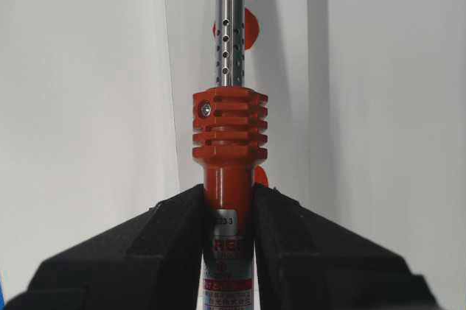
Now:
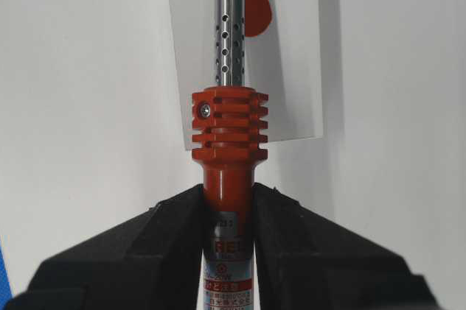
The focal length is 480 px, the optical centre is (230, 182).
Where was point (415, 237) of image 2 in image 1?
out of view
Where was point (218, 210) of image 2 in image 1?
moved
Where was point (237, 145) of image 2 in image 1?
moved
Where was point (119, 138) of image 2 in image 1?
hidden
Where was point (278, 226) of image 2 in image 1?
on the gripper
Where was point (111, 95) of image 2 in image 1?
hidden
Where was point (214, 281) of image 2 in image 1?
moved
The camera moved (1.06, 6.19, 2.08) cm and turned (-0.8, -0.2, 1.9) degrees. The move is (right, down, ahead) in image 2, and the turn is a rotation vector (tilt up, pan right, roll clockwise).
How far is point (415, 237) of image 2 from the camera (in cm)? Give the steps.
Match in image 1: out of view, so can't triangulate
Depth by eye ≈ 23.2 cm
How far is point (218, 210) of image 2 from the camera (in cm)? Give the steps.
Match in image 1: it moved, so can't triangulate
Depth by eye ≈ 14.8 cm
